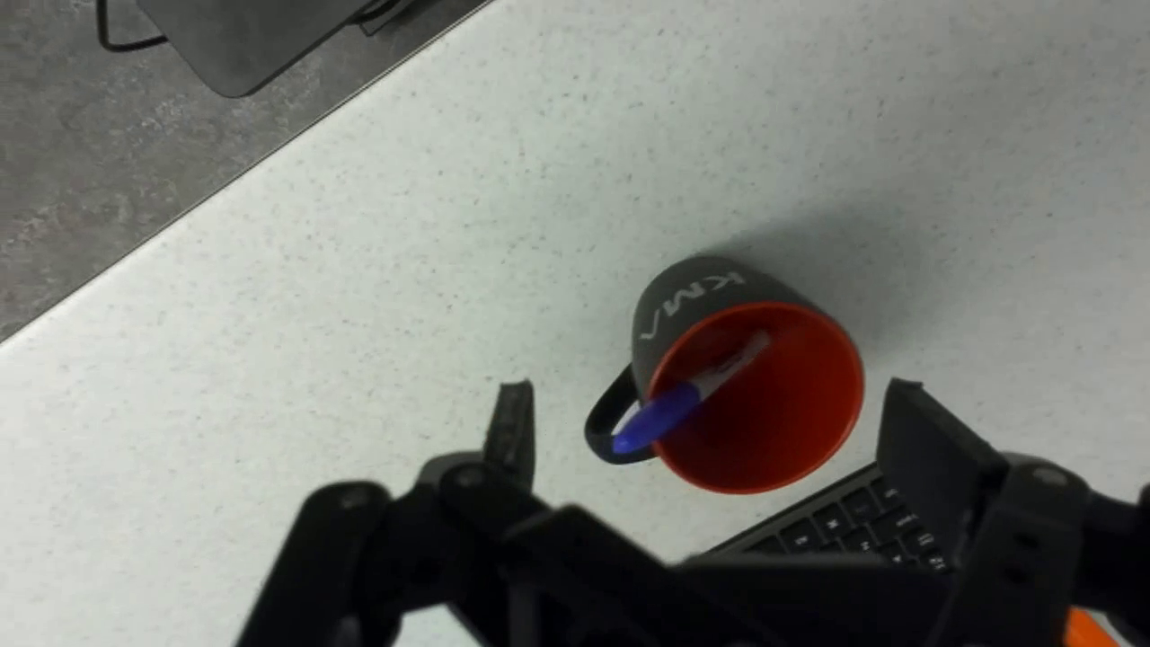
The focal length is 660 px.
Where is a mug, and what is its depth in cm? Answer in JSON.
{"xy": [765, 429], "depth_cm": 30.9}
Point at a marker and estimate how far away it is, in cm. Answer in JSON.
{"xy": [668, 410], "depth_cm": 25.6}
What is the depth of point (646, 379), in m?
0.263
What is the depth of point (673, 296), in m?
0.281
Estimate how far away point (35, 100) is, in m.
1.146
